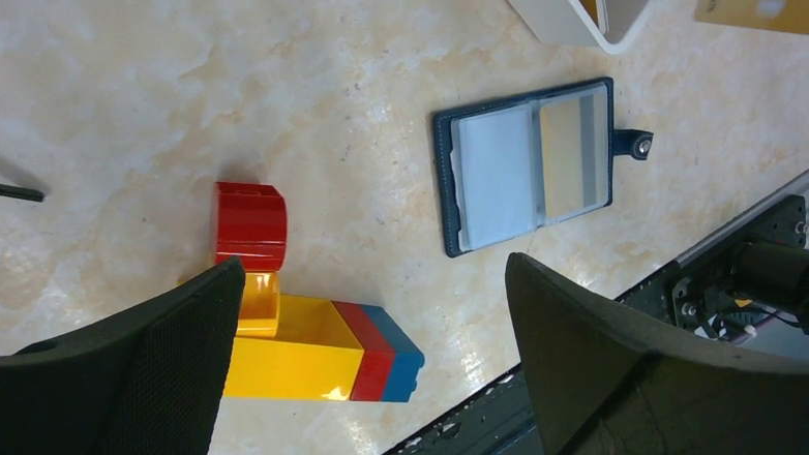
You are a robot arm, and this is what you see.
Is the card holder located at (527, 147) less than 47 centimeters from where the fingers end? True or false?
true

